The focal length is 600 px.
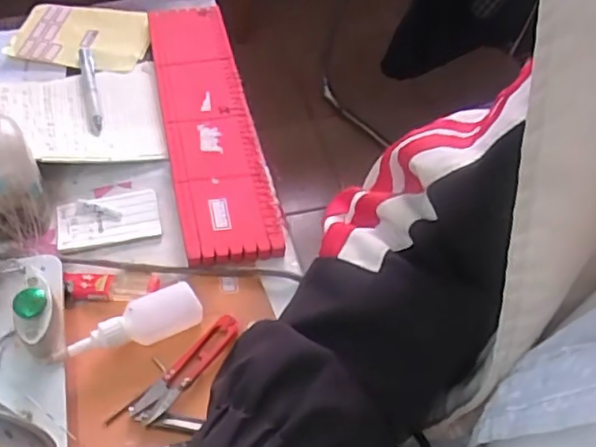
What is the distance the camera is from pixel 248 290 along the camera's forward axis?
0.468 m

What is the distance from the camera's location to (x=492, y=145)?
0.895 feet

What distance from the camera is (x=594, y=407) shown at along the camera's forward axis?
206 millimetres

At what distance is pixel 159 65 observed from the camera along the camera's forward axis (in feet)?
2.020

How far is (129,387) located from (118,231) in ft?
0.475

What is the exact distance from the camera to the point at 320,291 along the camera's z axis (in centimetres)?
30.0

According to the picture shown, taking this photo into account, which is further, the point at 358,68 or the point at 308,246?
the point at 358,68

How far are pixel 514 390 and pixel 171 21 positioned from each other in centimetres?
55.5

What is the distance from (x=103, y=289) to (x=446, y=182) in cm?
27.9

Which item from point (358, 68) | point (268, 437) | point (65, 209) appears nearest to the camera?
point (268, 437)

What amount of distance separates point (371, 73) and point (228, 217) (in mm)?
1201

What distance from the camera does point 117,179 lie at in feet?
1.763

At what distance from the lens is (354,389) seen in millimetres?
261

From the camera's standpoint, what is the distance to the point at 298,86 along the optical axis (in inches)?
61.30

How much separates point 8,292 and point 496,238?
34.3cm

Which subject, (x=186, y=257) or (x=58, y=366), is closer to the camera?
(x=58, y=366)

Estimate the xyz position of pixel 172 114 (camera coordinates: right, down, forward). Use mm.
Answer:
(-121, -103, 575)

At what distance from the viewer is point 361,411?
0.849ft

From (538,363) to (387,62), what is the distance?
110.6 cm

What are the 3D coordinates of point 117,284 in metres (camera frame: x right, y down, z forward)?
(-0.141, 0.047, 0.451)

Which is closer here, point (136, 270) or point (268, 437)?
point (268, 437)

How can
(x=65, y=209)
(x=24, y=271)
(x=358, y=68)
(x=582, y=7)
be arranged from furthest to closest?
(x=358, y=68), (x=65, y=209), (x=24, y=271), (x=582, y=7)

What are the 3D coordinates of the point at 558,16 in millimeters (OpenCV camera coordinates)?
(82, -66, 220)
